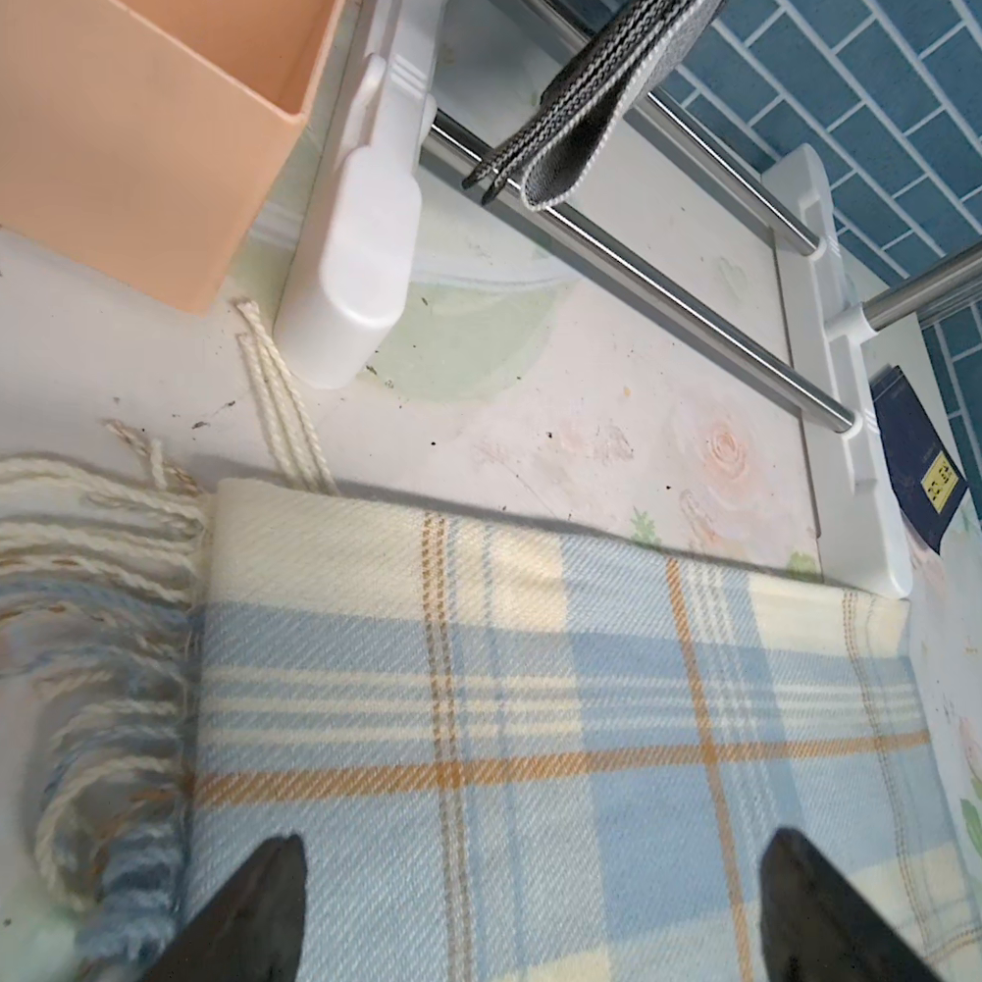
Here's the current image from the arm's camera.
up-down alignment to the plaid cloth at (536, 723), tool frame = 4 in down.
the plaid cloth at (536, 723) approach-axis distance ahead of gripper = 4 in.
